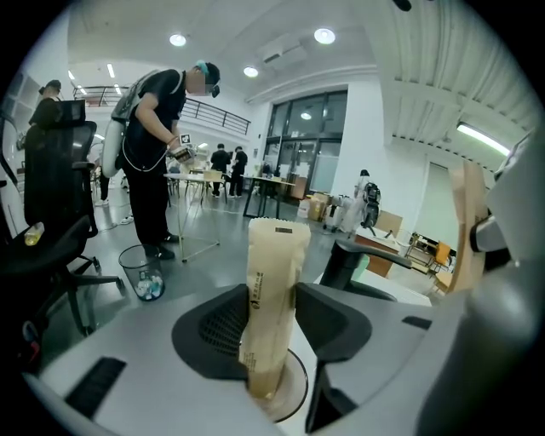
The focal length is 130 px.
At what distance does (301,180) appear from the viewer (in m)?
4.554

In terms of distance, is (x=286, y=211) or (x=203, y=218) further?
(x=286, y=211)

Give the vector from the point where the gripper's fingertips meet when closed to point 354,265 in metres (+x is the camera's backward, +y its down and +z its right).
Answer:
(-0.045, 0.011, 0.107)

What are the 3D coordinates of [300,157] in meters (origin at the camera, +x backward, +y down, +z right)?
(-4.497, -2.306, 1.058)

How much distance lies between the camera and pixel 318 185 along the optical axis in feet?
13.790

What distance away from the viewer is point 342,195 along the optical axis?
8.628ft

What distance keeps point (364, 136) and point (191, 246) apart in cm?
445.8

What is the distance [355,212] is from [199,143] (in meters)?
6.069

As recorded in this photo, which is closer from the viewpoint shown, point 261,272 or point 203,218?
point 261,272

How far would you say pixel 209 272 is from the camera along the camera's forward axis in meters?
0.901

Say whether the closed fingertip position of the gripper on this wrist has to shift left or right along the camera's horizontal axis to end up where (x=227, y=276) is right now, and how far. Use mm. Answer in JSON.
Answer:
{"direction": "left", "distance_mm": 346}

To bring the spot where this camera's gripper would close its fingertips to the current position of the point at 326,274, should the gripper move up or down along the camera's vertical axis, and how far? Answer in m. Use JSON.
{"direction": "down", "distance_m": 0.030}

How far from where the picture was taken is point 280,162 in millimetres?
5099

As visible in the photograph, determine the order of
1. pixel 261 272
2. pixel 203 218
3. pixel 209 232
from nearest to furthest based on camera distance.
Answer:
pixel 261 272, pixel 209 232, pixel 203 218

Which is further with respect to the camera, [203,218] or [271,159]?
[271,159]

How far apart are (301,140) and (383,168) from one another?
119.36 inches

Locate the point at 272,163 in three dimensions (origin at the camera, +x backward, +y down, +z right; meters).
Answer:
(-5.330, -2.413, 0.005)

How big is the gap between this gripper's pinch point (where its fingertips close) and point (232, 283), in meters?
0.896

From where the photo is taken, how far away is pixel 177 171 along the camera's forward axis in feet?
13.166

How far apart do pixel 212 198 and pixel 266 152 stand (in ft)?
11.686

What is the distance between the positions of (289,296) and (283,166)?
5.388 metres

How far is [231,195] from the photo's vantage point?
407.0 centimetres

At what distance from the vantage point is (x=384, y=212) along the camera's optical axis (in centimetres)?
256.1

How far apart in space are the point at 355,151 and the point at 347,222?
2084 millimetres

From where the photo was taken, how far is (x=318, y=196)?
135.40 inches

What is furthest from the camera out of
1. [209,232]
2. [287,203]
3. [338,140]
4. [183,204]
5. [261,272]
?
[287,203]

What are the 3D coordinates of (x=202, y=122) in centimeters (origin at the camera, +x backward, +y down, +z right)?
(-419.8, -403.8, -289.0)
